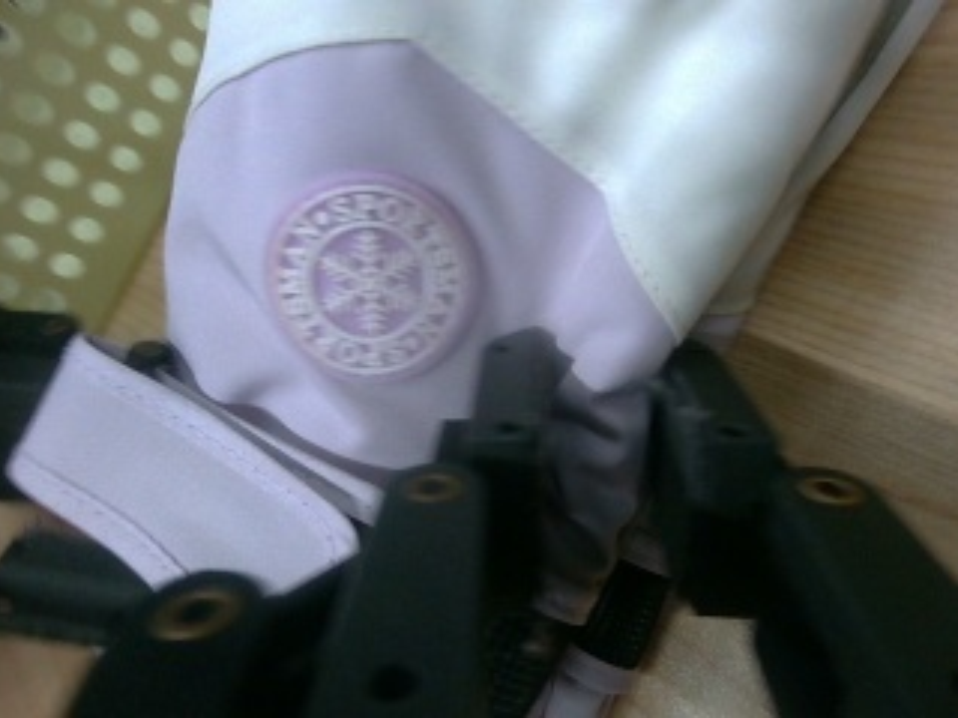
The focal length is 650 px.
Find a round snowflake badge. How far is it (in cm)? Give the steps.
Location: (372, 273)
Edges: (302, 203), (448, 349)
Apparent size = √((448 − 302)² + (349 − 203)²) = 206 px
True size ≈ 2.8 cm
Depth = focal length × true size ÷ apparent size = 650 × 2.8 ÷ 206 = 8.8 cm
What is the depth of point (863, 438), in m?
0.106
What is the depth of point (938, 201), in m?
0.110
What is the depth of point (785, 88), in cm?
8.8
